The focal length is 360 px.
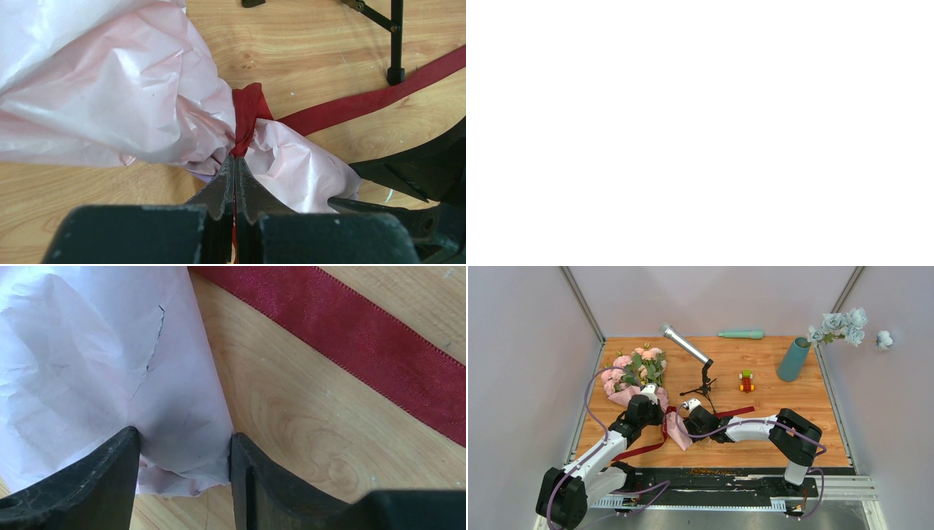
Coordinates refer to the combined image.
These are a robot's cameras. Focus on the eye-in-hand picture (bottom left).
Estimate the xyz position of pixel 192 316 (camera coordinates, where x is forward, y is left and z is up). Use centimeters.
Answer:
(11.5, 1.3, 2.6)

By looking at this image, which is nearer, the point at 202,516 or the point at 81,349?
the point at 81,349

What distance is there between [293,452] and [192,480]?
0.043m

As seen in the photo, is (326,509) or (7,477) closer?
(326,509)

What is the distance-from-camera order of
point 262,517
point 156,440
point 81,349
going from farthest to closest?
1. point 156,440
2. point 81,349
3. point 262,517

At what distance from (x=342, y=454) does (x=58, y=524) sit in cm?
11.5

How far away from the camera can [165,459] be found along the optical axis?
13.2cm

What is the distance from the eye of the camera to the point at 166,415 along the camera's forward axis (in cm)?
12.1

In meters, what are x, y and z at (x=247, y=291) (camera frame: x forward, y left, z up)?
(0.142, -0.005, 0.042)

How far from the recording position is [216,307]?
5.69 inches

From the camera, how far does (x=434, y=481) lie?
15.0 centimetres

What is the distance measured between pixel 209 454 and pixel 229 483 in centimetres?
2.8

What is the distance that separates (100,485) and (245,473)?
0.039 meters

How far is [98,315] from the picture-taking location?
97 millimetres

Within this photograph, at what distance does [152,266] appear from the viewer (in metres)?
0.101

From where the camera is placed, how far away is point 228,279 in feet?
0.465

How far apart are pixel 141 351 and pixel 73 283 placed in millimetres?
27

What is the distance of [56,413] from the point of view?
0.119m

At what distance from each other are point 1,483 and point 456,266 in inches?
8.43

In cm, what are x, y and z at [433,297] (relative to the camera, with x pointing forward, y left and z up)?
(13.8, -7.3, 3.7)

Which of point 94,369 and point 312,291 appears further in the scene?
point 312,291

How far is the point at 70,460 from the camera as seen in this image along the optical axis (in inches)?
5.12

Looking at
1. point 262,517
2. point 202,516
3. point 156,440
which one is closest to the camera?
point 262,517
